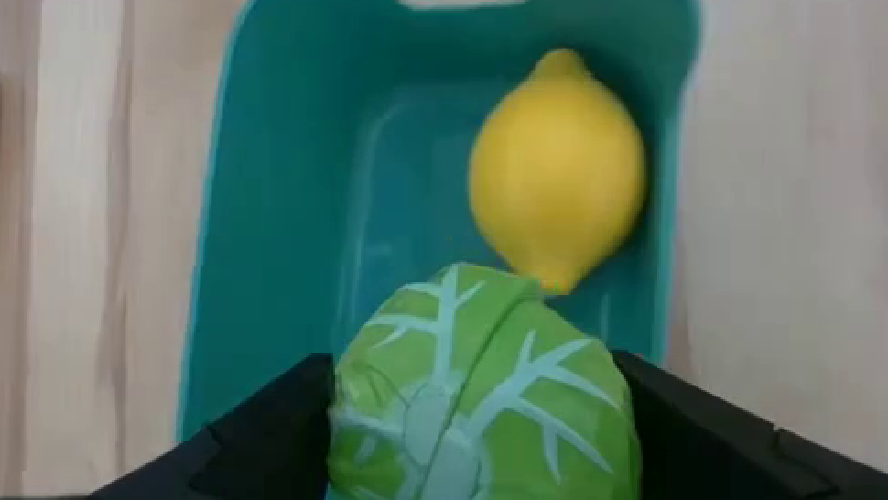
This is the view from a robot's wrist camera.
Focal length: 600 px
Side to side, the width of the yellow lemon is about 4.4 centimeters.
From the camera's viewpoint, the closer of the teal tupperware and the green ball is the green ball.
